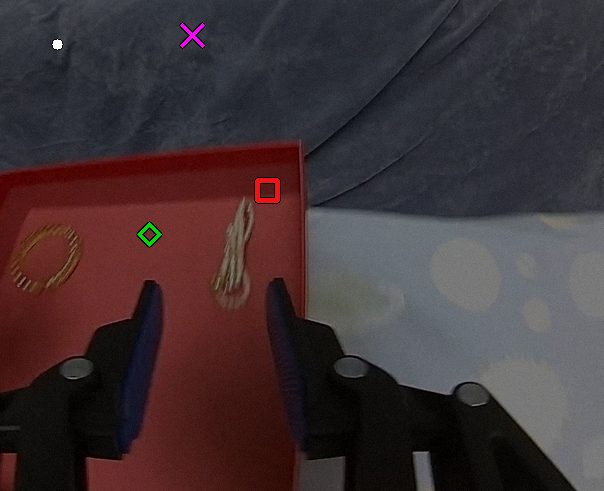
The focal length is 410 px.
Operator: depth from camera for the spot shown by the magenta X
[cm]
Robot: 56.3 cm.
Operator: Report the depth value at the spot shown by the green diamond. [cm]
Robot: 27.5 cm.
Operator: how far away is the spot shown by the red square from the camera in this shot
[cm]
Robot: 27.6 cm.
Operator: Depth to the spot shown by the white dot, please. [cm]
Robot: 56.9 cm.
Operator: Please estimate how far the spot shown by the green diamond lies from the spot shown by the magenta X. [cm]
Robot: 43.2 cm.
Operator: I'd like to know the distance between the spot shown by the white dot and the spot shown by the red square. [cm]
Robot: 58.8 cm.
